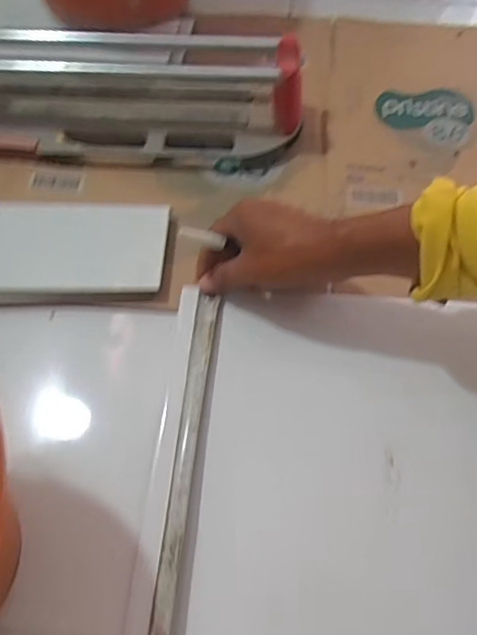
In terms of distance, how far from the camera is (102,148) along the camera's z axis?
630mm

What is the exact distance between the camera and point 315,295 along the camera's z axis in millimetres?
517

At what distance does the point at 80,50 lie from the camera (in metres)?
0.62

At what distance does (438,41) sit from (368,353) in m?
0.48

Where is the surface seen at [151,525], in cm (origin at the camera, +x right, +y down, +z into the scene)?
(-6.5, 16.1, 41.9)

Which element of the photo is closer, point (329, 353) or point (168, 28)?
point (329, 353)

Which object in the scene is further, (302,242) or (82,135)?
(82,135)

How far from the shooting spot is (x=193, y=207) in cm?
59.6

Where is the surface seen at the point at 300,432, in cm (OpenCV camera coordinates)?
(5.7, 10.2, 47.4)

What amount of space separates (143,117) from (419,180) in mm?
311

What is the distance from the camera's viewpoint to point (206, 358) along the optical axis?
487mm

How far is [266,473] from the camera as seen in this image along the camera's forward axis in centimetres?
46.9

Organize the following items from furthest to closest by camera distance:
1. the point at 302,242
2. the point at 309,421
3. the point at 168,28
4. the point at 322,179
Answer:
the point at 168,28 > the point at 322,179 > the point at 309,421 > the point at 302,242

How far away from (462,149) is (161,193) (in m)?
0.34

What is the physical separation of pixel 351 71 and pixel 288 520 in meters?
0.55

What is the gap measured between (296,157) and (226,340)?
0.25m

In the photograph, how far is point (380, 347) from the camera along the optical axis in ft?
1.64

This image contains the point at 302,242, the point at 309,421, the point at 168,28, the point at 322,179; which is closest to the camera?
the point at 302,242

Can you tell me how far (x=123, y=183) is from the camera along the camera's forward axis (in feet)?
2.03

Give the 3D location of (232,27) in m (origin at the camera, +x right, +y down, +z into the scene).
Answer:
(-0.003, -0.382, 0.769)

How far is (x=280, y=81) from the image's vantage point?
1.877 ft

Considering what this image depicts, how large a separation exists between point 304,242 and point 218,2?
1.889 feet

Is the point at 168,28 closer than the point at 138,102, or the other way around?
the point at 138,102
